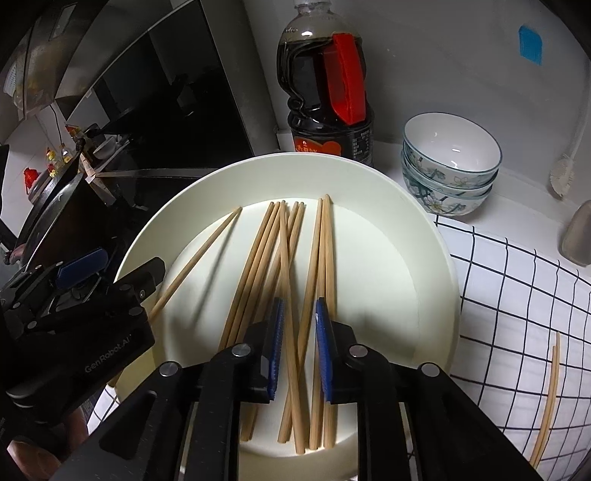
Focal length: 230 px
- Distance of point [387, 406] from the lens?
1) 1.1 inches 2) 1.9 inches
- 2
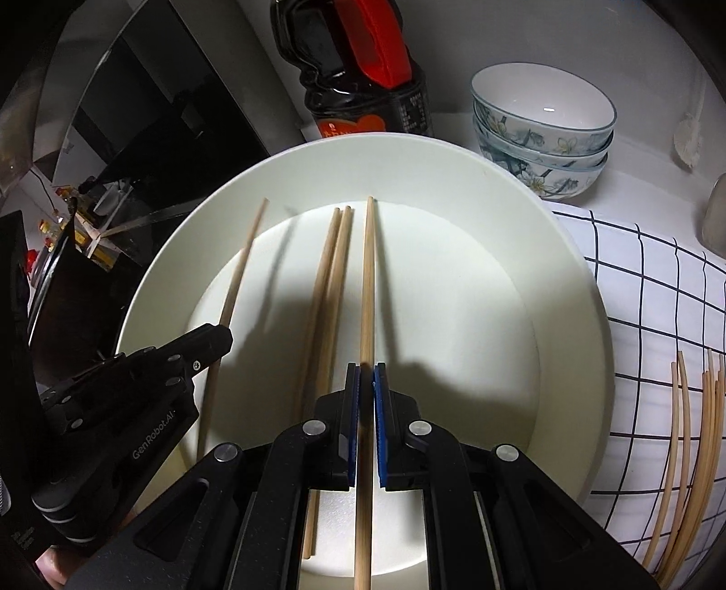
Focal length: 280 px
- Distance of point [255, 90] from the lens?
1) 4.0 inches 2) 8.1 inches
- 2
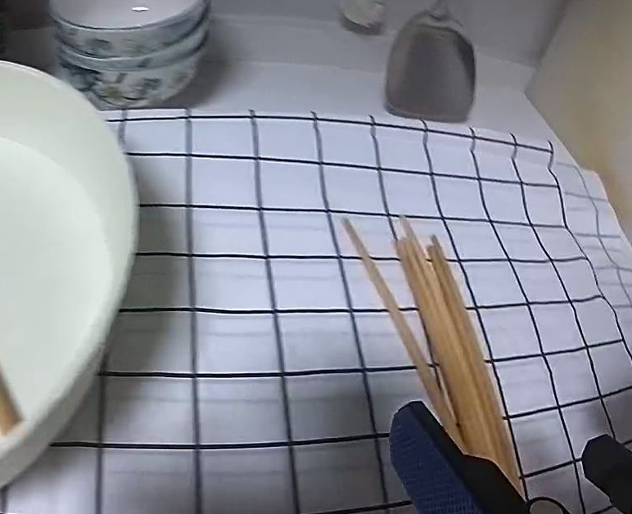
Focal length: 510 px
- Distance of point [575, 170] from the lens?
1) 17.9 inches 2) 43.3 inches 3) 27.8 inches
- 1
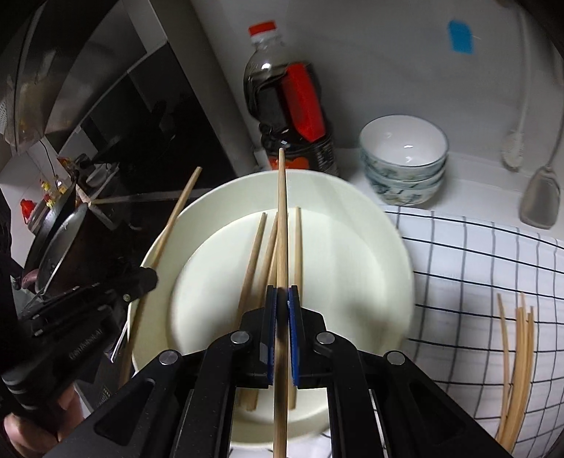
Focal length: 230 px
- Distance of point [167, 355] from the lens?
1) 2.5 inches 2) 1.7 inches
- 1
